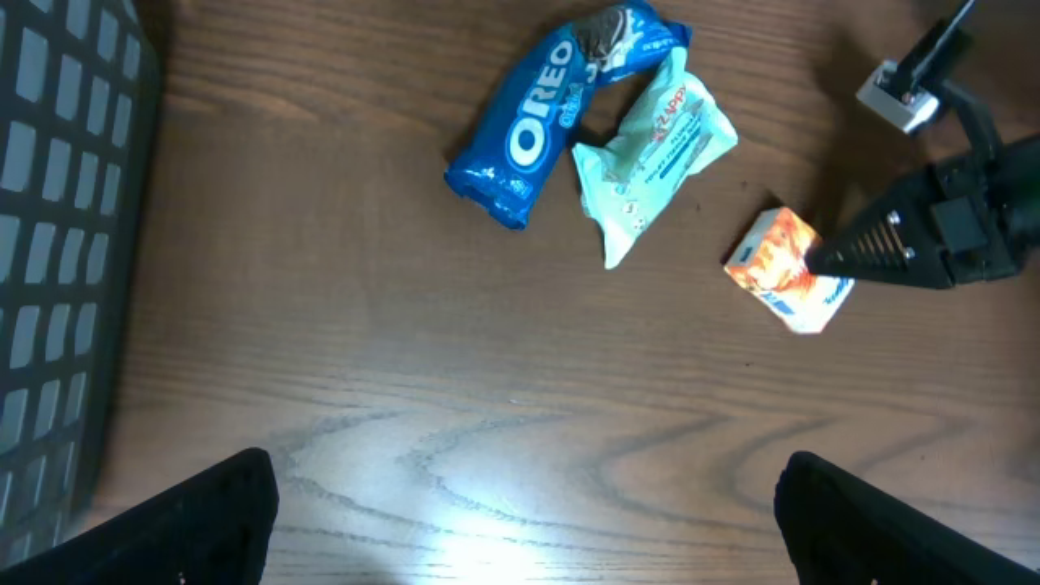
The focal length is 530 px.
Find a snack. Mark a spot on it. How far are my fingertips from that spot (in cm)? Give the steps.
Where the fingertips would meet: at (518, 480), depth ≈ 9.5 cm
Snack: at (803, 294), depth ≈ 35.1 cm
Forward = object depth - fingertip depth = 35.1 - 9.5 = 25.6 cm
Right of the fingertips ≈ 18.8 cm
Down from the fingertips ≈ -3.3 cm
Total distance = √(forward² + right² + down²) = √(25.6² + 18.8² + (-3.3)²) = 31.9 cm
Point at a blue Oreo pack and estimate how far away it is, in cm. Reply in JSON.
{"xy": [615, 43], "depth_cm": 31.7}
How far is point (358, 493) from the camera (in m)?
0.34
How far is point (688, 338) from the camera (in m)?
0.37
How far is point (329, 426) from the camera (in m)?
0.34
